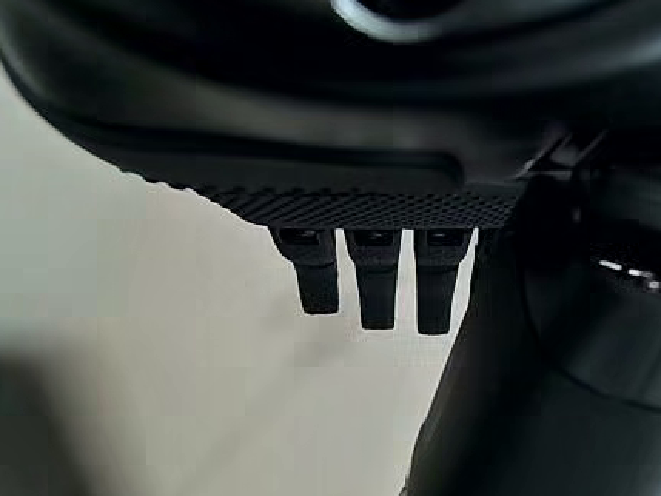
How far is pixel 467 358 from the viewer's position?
71 millimetres

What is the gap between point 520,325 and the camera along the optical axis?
2.46 inches

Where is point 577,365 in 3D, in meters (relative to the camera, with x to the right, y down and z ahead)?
(0.034, 0.016, 0.058)

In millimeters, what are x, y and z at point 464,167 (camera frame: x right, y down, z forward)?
(18, -11, 63)

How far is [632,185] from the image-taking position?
0.058m

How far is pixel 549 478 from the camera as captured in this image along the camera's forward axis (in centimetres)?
6.4

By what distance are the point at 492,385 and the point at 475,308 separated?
0.012m

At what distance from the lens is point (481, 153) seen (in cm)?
6.1

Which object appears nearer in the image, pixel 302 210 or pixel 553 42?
pixel 553 42

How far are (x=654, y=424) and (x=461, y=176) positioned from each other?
0.045 m

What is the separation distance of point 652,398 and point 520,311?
0.072 feet

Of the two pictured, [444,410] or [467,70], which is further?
[444,410]

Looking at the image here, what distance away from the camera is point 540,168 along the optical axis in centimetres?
6.2

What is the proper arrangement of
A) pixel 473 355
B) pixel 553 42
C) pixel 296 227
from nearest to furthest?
pixel 553 42, pixel 473 355, pixel 296 227

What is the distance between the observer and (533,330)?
61mm

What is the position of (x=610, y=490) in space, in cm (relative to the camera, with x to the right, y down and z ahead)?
(4.3, 3.8, 6.2)

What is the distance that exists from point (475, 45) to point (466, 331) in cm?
4.2

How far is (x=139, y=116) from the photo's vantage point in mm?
63

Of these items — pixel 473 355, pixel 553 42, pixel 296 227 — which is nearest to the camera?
pixel 553 42

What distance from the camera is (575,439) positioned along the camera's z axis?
0.061 metres

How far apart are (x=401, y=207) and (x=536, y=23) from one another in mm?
40

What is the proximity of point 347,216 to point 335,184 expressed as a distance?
15 millimetres
